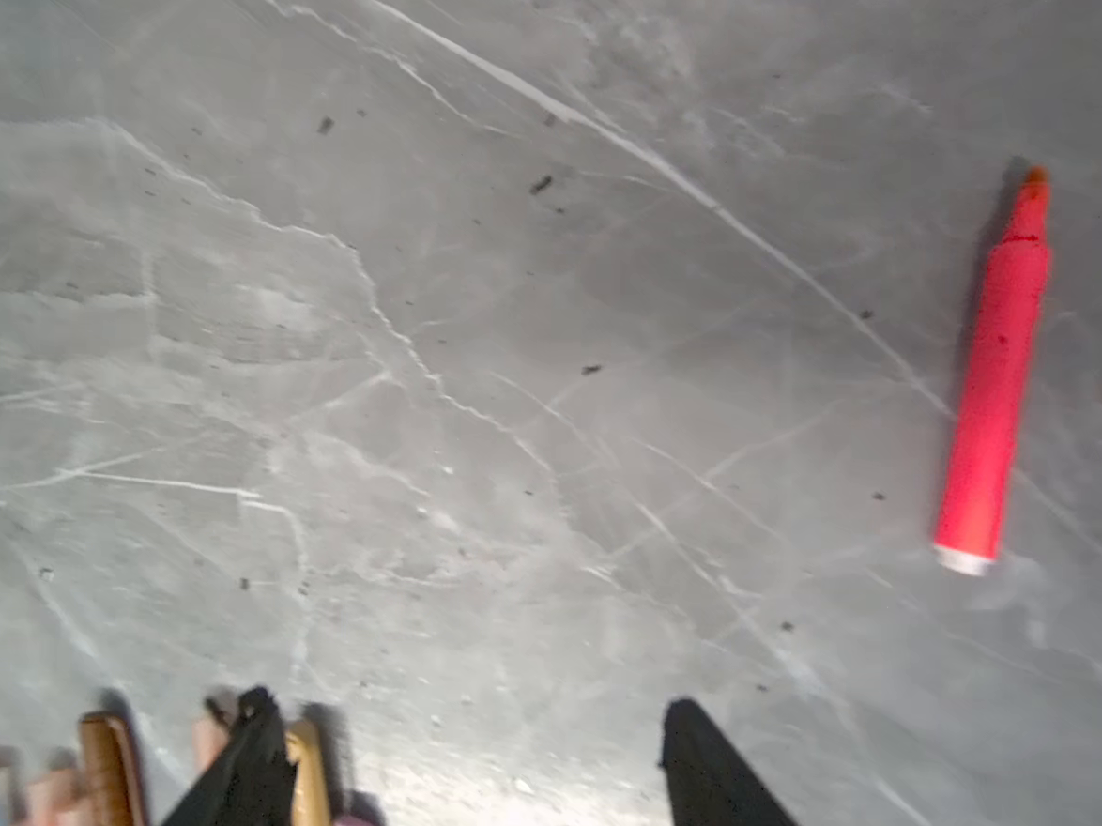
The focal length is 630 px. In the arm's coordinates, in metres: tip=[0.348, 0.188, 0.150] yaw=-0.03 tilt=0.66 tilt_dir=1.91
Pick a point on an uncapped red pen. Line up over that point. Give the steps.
Uncapped red pen: pixel (993, 375)
Where the gripper would land: (564, 586)
Offset right in the picture: about 0.133 m
Offset up in the picture: about 0.066 m
Picture right, in the arm's axes = (cos(yaw), sin(yaw)) = (cos(-0.03), sin(-0.03)) = (1.000, -0.030)
Picture up, in the arm's axes = (-sin(yaw), cos(yaw)) = (0.030, 1.000)
Move = offset right * picture right + offset up * picture up = 0.133 * (1.000, -0.030) + 0.066 * (0.030, 1.000) = (0.135, 0.062) m
Target = tip + move = (0.348, 0.188) + (0.135, 0.062) = (0.483, 0.250) m
Length of the move = sqrt(0.135^2 + 0.062^2) = 0.149 m
Lined up before the move (within 0.02 m)? 0.149 >= 0.02, so no
